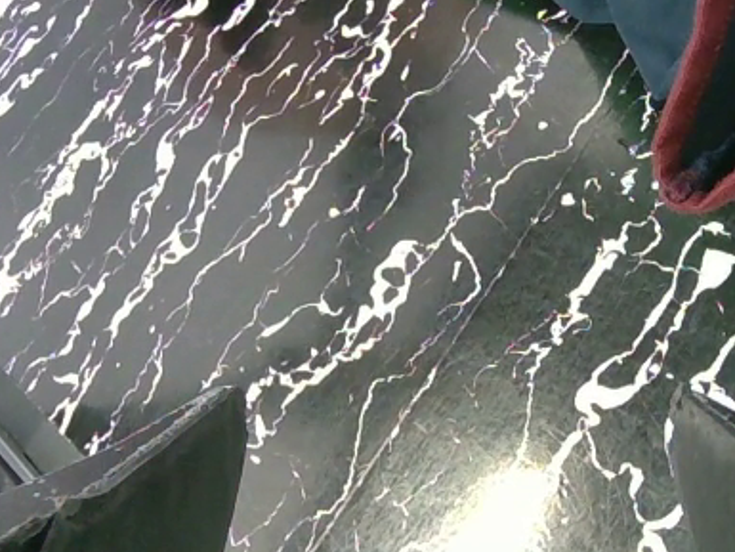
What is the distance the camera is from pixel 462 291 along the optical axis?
1.199 feet

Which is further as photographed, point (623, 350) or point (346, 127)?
point (346, 127)

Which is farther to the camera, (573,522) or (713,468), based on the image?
(573,522)

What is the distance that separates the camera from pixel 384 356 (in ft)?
1.22

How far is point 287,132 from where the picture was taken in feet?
1.56

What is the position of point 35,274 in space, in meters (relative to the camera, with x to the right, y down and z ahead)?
(-0.225, -0.001, 0.541)

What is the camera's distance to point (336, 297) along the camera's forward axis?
40.3 centimetres

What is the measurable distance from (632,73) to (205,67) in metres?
0.30

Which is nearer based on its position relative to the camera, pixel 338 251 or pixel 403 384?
pixel 403 384

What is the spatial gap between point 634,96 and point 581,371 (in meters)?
0.14

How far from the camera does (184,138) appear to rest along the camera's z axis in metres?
0.52

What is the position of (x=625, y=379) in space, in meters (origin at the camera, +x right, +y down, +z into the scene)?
(0.110, 0.044, 0.308)

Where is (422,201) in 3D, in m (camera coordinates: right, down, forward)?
(0.030, -0.039, 0.401)

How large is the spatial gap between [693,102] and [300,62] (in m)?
0.36

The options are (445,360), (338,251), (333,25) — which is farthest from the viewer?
(333,25)

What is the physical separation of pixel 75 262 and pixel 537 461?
352 millimetres

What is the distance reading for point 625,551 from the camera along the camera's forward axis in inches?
10.99

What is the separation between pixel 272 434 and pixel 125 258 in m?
0.18

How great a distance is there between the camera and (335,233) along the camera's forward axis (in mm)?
421

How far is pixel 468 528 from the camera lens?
31.6cm

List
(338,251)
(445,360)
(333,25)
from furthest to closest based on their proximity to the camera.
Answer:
(333,25)
(338,251)
(445,360)

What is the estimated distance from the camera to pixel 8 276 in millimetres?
556
